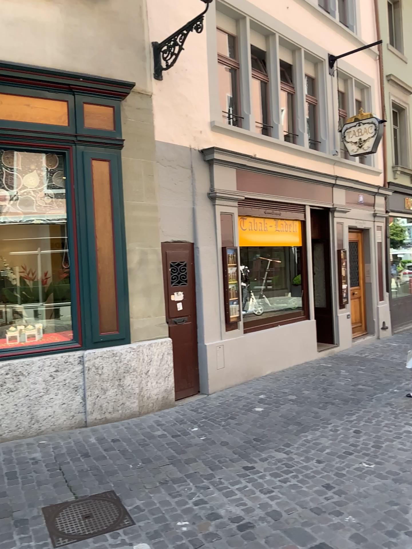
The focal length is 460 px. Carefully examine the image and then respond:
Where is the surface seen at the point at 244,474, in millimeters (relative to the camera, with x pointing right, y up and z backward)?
(289, -1542, -3512)

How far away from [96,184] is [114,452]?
2661mm

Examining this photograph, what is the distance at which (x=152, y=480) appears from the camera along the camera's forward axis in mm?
3465

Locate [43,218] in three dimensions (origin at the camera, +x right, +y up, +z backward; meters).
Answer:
(-1.68, 0.56, -4.71)

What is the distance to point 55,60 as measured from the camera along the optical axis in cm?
472

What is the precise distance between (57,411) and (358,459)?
2.85 metres

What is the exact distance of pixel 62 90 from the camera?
15.0 feet

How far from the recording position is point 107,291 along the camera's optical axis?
16.0 feet

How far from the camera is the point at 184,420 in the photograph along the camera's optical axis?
15.5 feet

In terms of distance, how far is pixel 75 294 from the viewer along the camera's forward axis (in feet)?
15.4

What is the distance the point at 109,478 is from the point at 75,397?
1.33 meters

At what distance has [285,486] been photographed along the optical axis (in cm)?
330

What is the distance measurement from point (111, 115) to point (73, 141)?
0.58 meters

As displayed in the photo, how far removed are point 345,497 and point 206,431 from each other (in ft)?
5.18

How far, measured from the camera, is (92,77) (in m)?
4.80

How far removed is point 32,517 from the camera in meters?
3.02

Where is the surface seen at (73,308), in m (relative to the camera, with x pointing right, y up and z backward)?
(-1.38, -0.37, -4.73)

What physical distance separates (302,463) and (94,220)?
305cm
